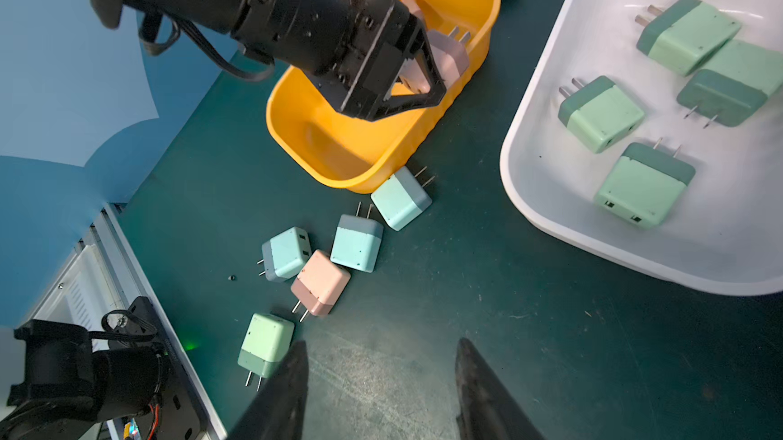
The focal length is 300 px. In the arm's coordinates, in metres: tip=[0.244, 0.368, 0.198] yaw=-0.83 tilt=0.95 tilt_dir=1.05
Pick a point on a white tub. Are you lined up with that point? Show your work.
White tub: pixel (728, 243)
Spot straight below the gripper: (466, 352)
Offset right in the image ≈ 0.180 m
Offset up in the image ≈ 0.065 m
Image right, in the arm's axes = (cos(yaw), sin(yaw)) = (cos(-0.83), sin(-0.83)) = (0.675, -0.738)
Image up, in the arm's axes = (-sin(yaw), cos(yaw)) = (0.738, 0.675)
Move = offset right · image right + offset up · image up = 0.180 · (0.675, -0.738) + 0.065 · (0.738, 0.675) = (0.169, -0.089) m
New position = tip + move = (0.244, 0.368) + (0.169, -0.089) = (0.413, 0.279) m
Length of the move = √(0.169² + (-0.089)²) = 0.191 m
Lined up (within 0.02 m)? 0.191 ≥ 0.02, so no
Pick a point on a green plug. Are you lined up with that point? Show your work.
Green plug: pixel (644, 185)
Spot straight below the gripper: (466, 352)
Offset right in the image ≈ 0.138 m
Offset up in the image ≈ 0.104 m
Image right, in the arm's axes = (cos(yaw), sin(yaw)) = (cos(-0.83), sin(-0.83)) = (0.675, -0.738)
Image up, in the arm's axes = (-sin(yaw), cos(yaw)) = (0.738, 0.675)
Move = offset right · image right + offset up · image up = 0.138 · (0.675, -0.738) + 0.104 · (0.738, 0.675) = (0.170, -0.032) m
New position = tip + move = (0.244, 0.368) + (0.170, -0.032) = (0.414, 0.336) m
Length of the move = √(0.170² + (-0.032)²) = 0.173 m
Lined up (within 0.02 m)? 0.173 ≥ 0.02, so no
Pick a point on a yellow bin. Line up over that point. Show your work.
Yellow bin: pixel (349, 151)
Spot straight below the gripper: (466, 352)
Offset right in the image ≈ -0.112 m
Offset up in the image ≈ 0.197 m
Image right, in the arm's axes = (cos(yaw), sin(yaw)) = (cos(-0.83), sin(-0.83)) = (0.675, -0.738)
Image up, in the arm's axes = (-sin(yaw), cos(yaw)) = (0.738, 0.675)
Move = offset right · image right + offset up · image up = -0.112 · (0.675, -0.738) + 0.197 · (0.738, 0.675) = (0.070, 0.216) m
New position = tip + move = (0.244, 0.368) + (0.070, 0.216) = (0.314, 0.584) m
Length of the move = √(0.070² + 0.216²) = 0.227 m
Lined up before moving (within 0.02 m)? 0.227 ≥ 0.02, so no
